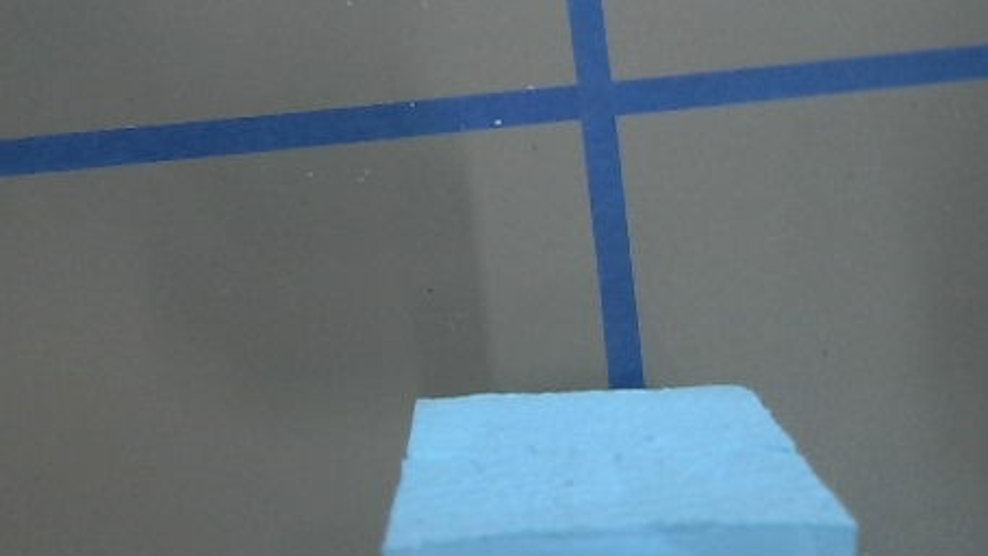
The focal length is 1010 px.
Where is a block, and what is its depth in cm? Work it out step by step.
Pixel: (613, 522)
Edges: (389, 520), (852, 520)
Apparent size = 852 - 389 = 463 px
Actual size: about 6.2 cm
Depth = focal length * actual size / apparent size = 1010 * 6.2 / 463 = 13.5 cm
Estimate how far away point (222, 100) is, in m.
0.277
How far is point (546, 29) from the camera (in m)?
0.286
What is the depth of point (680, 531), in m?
0.134
